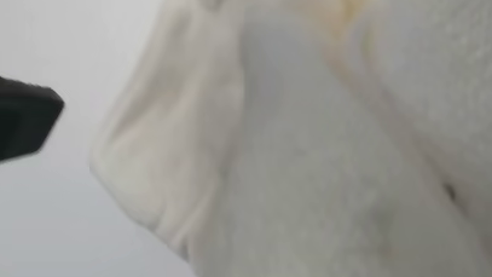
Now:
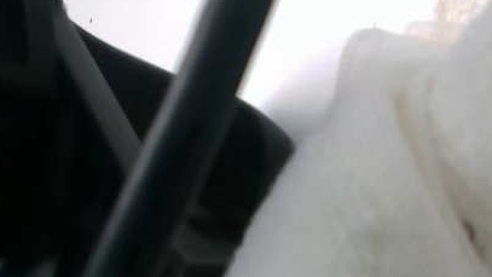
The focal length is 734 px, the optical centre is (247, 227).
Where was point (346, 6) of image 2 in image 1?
out of view
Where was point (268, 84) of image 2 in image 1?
out of view
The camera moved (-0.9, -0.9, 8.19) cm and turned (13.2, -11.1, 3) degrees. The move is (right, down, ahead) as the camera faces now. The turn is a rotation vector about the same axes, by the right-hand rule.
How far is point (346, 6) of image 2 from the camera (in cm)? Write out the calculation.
In image 1: out of view, so can't triangulate
Estimated depth ≈ 20.1 cm
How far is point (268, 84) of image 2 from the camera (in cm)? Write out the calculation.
In image 1: out of view, so can't triangulate
Estimated depth ≈ 22.5 cm
